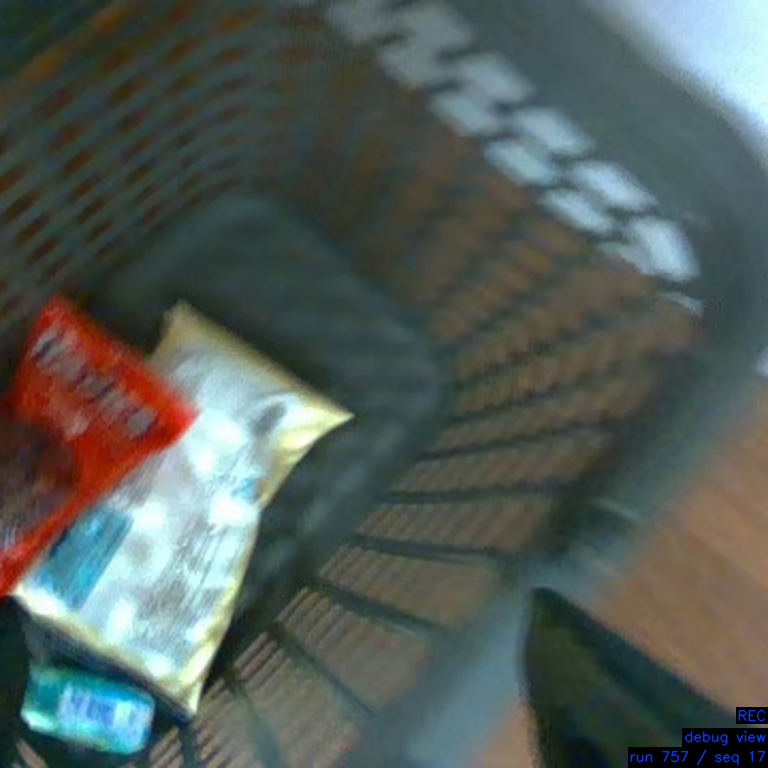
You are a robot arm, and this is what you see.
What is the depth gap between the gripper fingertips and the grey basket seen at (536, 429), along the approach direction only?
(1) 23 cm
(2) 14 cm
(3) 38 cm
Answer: 1
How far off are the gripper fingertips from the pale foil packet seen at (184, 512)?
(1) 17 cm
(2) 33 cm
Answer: 2
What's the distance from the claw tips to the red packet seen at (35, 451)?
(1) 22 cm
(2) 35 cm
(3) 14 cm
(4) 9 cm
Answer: 2
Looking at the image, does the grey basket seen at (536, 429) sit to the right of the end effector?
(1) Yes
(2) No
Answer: 1
